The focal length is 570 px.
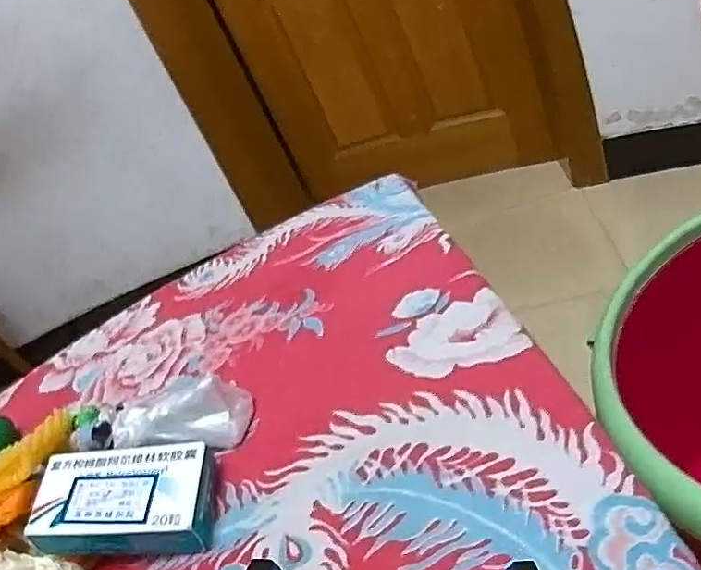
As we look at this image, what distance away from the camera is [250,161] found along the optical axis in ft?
5.162

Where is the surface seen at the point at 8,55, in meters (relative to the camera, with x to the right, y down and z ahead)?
(-0.970, -0.724, 1.347)

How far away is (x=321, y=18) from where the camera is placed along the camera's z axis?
1.539 m

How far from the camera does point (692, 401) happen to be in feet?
1.180

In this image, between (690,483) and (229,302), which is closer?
(690,483)

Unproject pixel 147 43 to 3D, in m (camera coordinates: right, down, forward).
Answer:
(-0.525, -0.654, 1.344)

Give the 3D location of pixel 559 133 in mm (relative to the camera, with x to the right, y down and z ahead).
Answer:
(553, -440, 1472)

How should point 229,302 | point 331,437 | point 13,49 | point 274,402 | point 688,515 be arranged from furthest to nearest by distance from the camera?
point 13,49 > point 229,302 > point 274,402 > point 331,437 > point 688,515

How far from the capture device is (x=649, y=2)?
1.157 meters

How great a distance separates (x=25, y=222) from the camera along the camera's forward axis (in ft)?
5.430

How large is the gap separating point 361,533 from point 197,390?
0.368 ft

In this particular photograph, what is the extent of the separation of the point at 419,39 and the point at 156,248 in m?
0.980

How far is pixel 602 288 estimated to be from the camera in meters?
1.113

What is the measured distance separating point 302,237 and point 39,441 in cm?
24.2

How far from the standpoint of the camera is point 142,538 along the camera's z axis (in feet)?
0.706

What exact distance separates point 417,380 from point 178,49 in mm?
1375

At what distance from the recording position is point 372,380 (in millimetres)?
268

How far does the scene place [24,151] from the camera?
151.7 cm

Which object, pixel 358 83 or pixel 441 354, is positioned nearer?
pixel 441 354

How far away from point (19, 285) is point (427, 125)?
1.449 metres

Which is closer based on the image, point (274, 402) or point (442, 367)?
point (442, 367)

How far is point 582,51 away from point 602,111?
174 millimetres

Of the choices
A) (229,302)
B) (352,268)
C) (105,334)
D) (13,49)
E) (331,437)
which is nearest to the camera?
(331,437)
